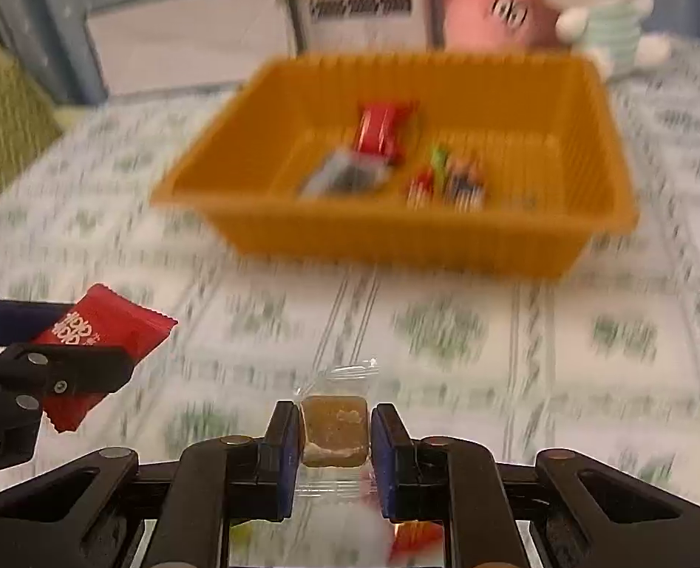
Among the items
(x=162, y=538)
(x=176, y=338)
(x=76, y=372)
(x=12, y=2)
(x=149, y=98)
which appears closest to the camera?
(x=162, y=538)

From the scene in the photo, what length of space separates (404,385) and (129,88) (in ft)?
1.789

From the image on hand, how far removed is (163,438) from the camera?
0.846 ft

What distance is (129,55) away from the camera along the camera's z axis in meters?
0.587

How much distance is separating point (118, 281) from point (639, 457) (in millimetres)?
332

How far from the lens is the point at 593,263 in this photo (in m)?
0.305

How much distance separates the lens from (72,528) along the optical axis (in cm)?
6.2

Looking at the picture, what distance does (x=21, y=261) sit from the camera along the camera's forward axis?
1.304ft

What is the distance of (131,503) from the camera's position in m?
0.081

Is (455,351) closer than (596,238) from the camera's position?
Yes

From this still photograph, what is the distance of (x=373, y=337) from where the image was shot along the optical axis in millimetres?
290

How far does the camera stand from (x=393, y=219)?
26.8 centimetres

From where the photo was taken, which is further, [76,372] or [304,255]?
[304,255]

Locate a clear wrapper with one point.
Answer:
(334, 428)

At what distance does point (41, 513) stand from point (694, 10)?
82.6 centimetres

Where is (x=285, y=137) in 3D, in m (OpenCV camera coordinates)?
(-0.052, -0.120, 0.438)

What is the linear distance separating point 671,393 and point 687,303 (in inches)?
2.59

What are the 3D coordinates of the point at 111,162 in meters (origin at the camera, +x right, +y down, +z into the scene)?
(-0.232, -0.119, 0.495)
